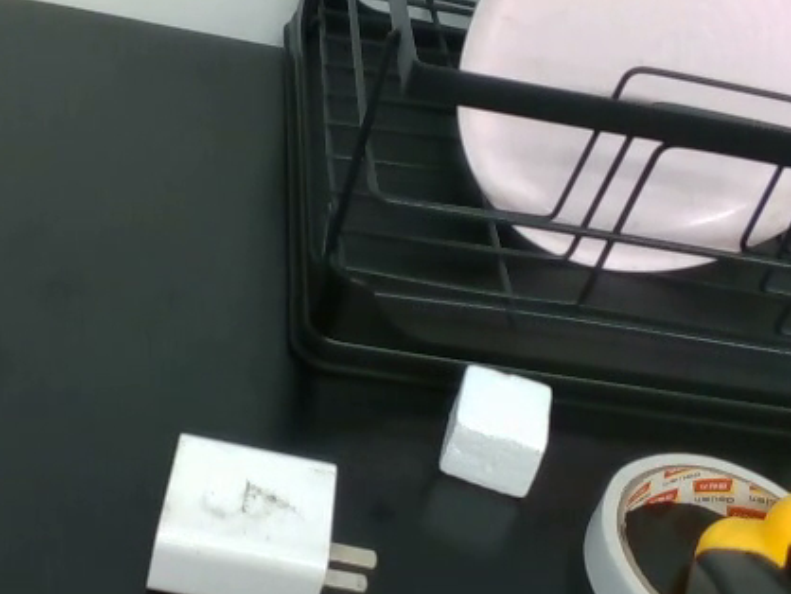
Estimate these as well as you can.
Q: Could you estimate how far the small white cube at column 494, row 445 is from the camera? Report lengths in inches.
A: 16.3 in.
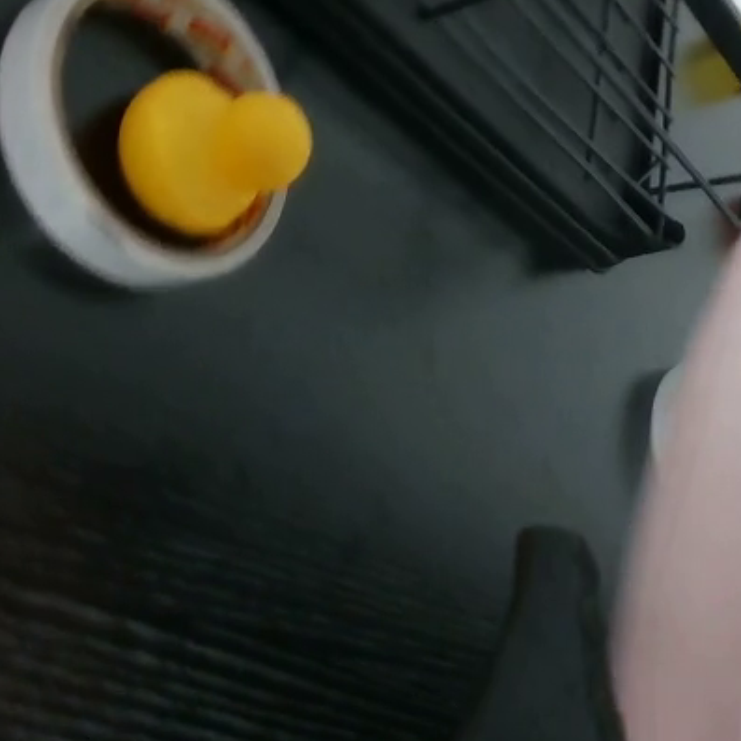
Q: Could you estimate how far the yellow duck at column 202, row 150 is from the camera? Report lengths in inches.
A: 13.1 in.
